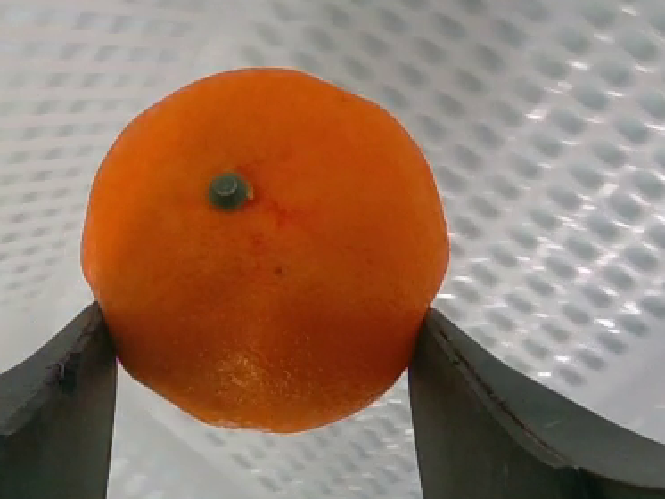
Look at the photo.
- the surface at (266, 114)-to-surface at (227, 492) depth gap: 0.188 m.
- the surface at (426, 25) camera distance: 0.221 m.
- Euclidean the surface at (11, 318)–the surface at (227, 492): 0.124 m.
